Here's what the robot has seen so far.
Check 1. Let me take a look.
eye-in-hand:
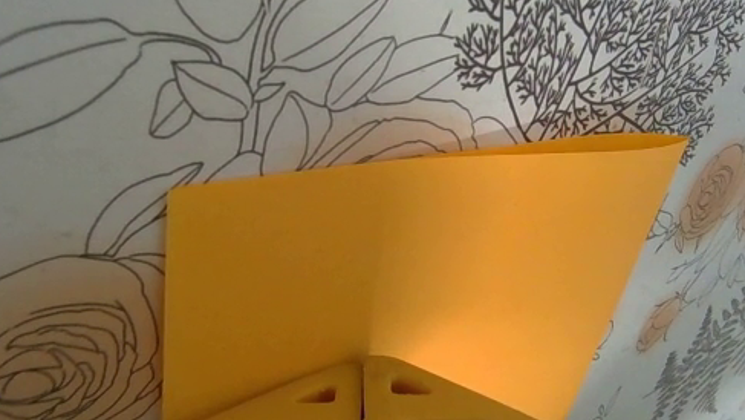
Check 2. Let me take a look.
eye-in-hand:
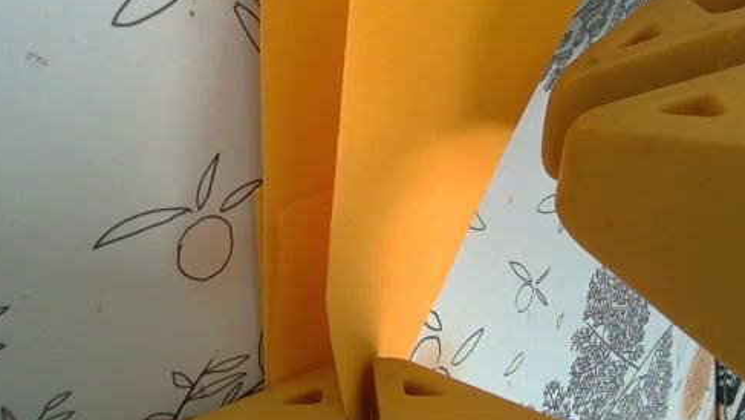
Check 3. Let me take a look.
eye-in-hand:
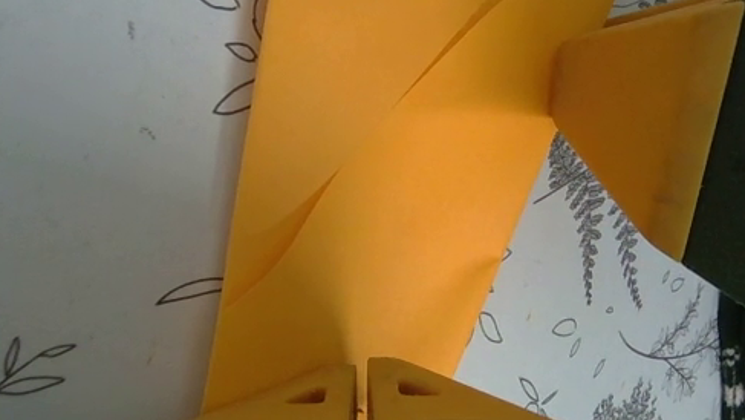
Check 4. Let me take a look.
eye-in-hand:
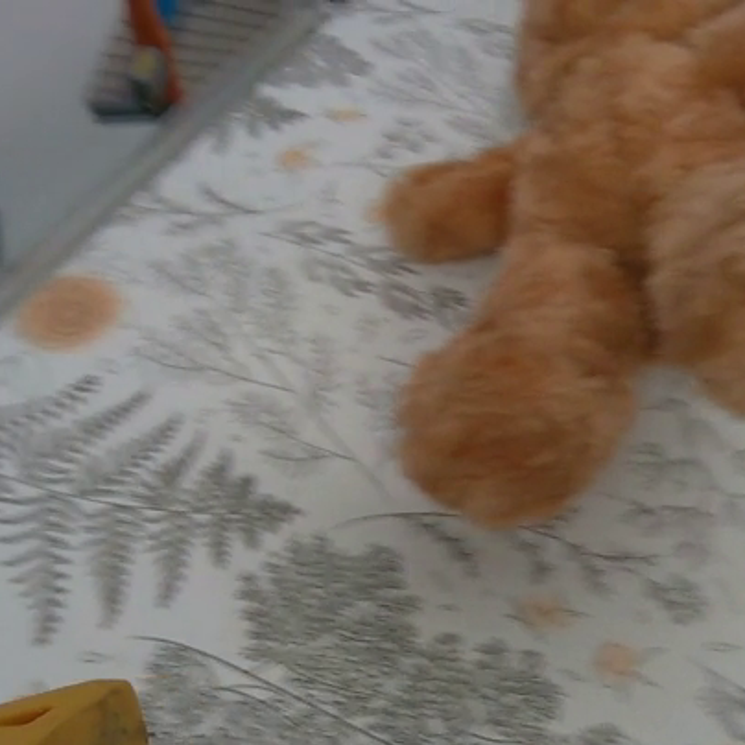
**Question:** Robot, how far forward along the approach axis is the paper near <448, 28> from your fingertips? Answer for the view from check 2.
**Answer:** 0.014 m

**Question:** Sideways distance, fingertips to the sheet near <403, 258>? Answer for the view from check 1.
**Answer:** 0.006 m right

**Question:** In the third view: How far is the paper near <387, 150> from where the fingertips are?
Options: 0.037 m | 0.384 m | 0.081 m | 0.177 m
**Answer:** 0.037 m

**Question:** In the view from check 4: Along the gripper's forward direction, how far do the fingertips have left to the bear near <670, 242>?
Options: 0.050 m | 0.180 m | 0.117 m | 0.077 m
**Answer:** 0.117 m

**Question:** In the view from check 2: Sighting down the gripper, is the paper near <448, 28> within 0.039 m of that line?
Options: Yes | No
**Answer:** No

